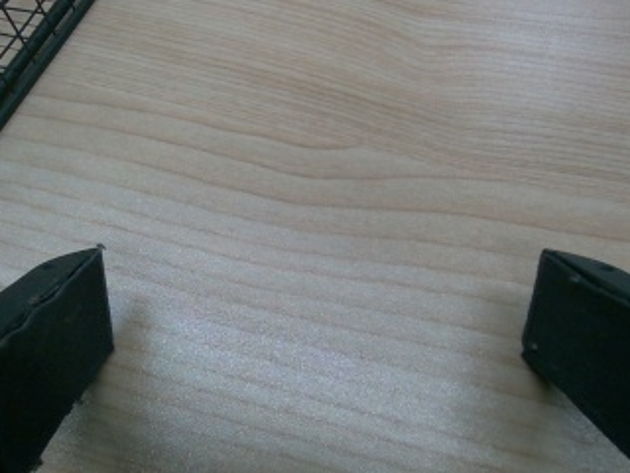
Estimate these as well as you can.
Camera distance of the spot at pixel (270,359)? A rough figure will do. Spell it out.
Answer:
Four inches
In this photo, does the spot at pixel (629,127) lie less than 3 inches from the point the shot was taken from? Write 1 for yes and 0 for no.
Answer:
0
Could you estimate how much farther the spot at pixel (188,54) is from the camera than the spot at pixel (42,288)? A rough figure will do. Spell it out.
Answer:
Three inches
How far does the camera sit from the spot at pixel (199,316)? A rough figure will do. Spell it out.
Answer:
Four inches
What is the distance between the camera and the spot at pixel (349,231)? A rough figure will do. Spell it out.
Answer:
Four inches
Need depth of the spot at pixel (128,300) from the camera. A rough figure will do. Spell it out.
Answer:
Four inches
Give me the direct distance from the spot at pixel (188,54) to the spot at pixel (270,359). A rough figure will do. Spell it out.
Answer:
Four inches
